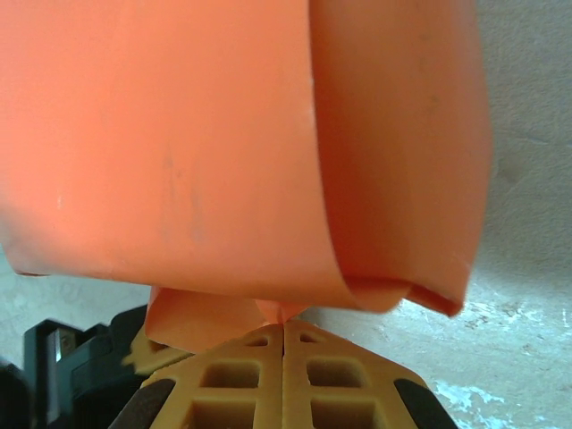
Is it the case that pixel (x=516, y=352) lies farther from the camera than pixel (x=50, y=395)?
no
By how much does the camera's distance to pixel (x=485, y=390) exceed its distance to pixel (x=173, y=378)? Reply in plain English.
It's 0.050 m farther away.
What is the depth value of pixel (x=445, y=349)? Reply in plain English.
It's roughly 0.119 m from the lens.
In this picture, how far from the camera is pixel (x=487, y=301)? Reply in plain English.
Pixel (x=487, y=301) sits about 0.107 m away.
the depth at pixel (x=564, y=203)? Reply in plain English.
Approximately 0.090 m.
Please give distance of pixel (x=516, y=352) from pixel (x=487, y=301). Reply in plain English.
Somewhere around 0.017 m.
